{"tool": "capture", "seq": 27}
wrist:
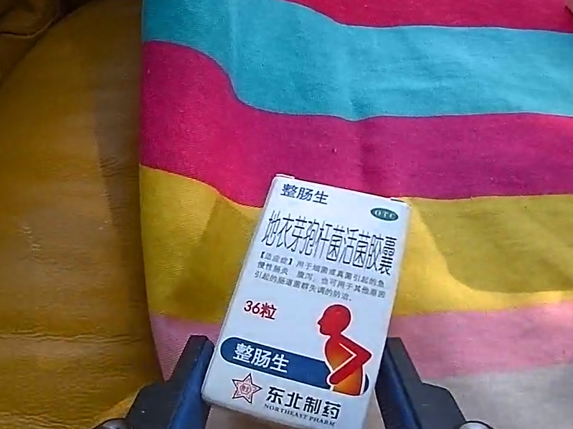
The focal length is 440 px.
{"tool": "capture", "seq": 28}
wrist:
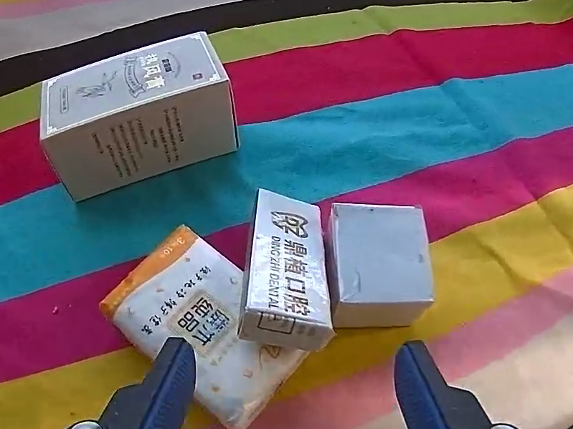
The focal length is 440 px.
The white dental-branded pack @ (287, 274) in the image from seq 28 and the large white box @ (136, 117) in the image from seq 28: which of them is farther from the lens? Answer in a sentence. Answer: I think the large white box.
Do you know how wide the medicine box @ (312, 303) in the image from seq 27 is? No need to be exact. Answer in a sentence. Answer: I'd put it at 4 centimetres.
